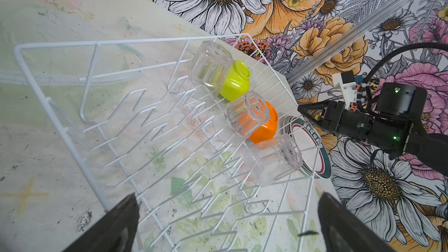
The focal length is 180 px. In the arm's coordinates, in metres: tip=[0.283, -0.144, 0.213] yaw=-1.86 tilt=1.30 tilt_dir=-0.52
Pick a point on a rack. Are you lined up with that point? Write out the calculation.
Rack: at (173, 138)
Where the gripper would land, going straight down: (111, 251)
Gap right in the image ≈ 0.039 m
Gap up in the image ≈ 0.152 m
Image right, in the arm's axes = (cos(yaw), sin(yaw)) = (cos(-1.86), sin(-1.86)) = (-0.285, -0.958)
Image up, in the arm's axes = (-sin(yaw), cos(yaw)) = (0.958, -0.285)
Move = gap right * image right + gap up * image up = 0.039 * (-0.285, -0.958) + 0.152 * (0.958, -0.285) = (0.135, -0.081) m
New position = tip + move = (0.283, -0.144) + (0.135, -0.081) = (0.418, -0.225) m
Distance to move = sqrt(0.135^2 + (-0.081)^2) = 0.157 m
Lined up (within 0.02 m)? 0.157 >= 0.02, so no
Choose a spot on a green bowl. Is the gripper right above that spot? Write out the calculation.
Green bowl: at (234, 85)
Where the gripper would land, going straight down: (111, 251)
Gap right in the image ≈ 0.133 m
Gap up in the image ≈ 0.291 m
Image right, in the arm's axes = (cos(yaw), sin(yaw)) = (cos(-1.86), sin(-1.86)) = (-0.285, -0.958)
Image up, in the arm's axes = (-sin(yaw), cos(yaw)) = (0.958, -0.285)
Move = gap right * image right + gap up * image up = 0.133 * (-0.285, -0.958) + 0.291 * (0.958, -0.285) = (0.241, -0.210) m
New position = tip + move = (0.283, -0.144) + (0.241, -0.210) = (0.524, -0.354) m
Distance to move = sqrt(0.241^2 + (-0.210)^2) = 0.320 m
Lined up (within 0.02 m)? 0.320 >= 0.02, so no
